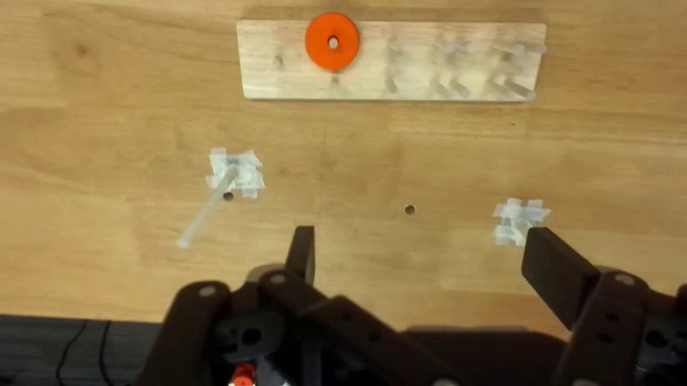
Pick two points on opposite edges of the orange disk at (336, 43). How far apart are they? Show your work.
Real span ~ 3.7 cm
Edge pixels: (307, 29), (357, 53)
Apparent span = sqrt((357 - 307)**2 + (53 - 29)**2) = 55 px
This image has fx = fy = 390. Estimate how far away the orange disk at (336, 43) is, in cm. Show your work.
Depth = focal length * real span / apparent span = 390 * 3.7 / 55 = 26.2 cm
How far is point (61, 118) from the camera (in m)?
0.308
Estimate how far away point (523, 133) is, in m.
0.316
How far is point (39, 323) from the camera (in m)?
1.441
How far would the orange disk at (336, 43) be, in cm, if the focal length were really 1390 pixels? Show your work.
Depth = focal length * real span / apparent span = 1390 * 3.7 / 55 = 93.5 cm
